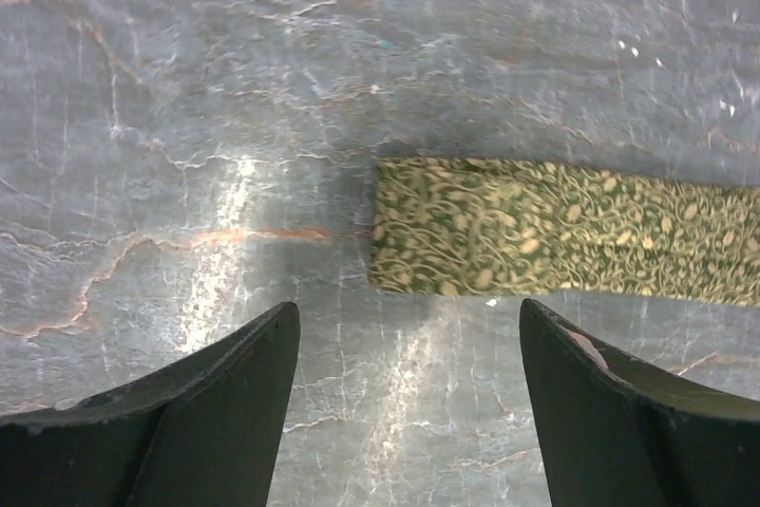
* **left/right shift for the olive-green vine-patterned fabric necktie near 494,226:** 3 centimeters right
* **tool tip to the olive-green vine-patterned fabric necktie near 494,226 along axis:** 3 centimeters
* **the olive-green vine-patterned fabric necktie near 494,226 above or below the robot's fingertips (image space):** above
